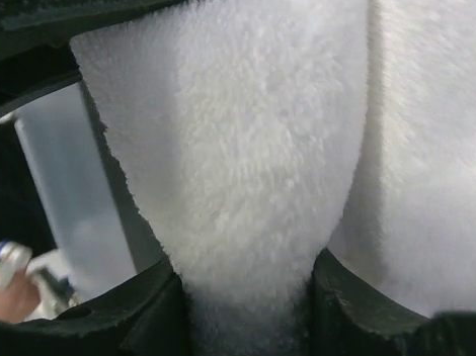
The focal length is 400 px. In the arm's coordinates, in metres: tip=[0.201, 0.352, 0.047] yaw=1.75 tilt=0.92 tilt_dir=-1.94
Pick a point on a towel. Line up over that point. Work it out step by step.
Towel: at (228, 94)
Where the gripper would land: (322, 209)
Offset right in the image ≈ 0.020 m, ignoring height (the point only appears left of the landing spot because of the viewpoint)
Offset up in the image ≈ 0.060 m
Image right, in the arm's axes = (cos(yaw), sin(yaw)) = (cos(1.75), sin(1.75)) = (-0.178, 0.984)
Image up, in the arm's axes = (-sin(yaw), cos(yaw)) = (-0.984, -0.178)
Move = offset right × image right + offset up × image up = 0.020 × (-0.178, 0.984) + 0.060 × (-0.984, -0.178) = (-0.063, 0.009) m
New position = tip + move = (0.201, 0.352) + (-0.063, 0.009) = (0.138, 0.361) m
Length of the move = √((-0.063)² + 0.009²) = 0.064 m
Lined up before moving (within 0.02 m)? 0.064 ≥ 0.02, so no
